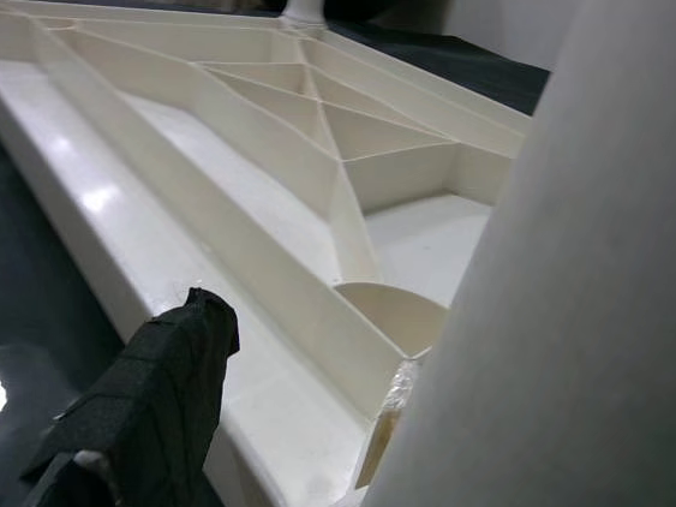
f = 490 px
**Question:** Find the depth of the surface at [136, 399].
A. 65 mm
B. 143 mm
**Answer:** A

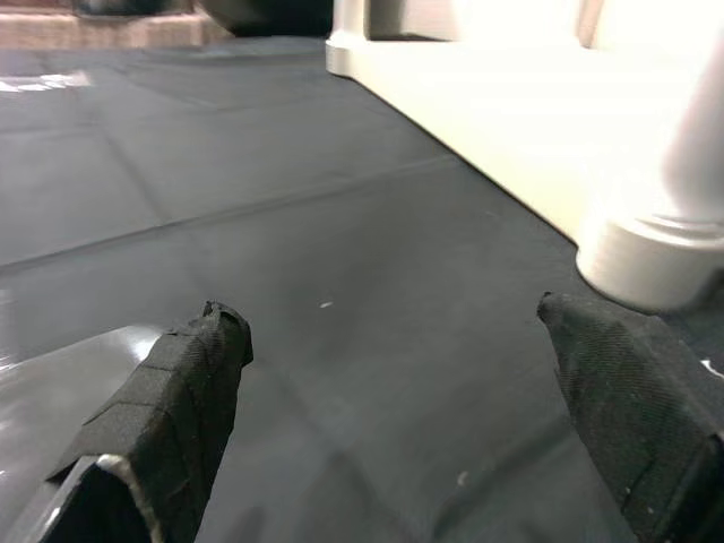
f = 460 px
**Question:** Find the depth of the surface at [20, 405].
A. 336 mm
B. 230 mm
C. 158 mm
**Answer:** C

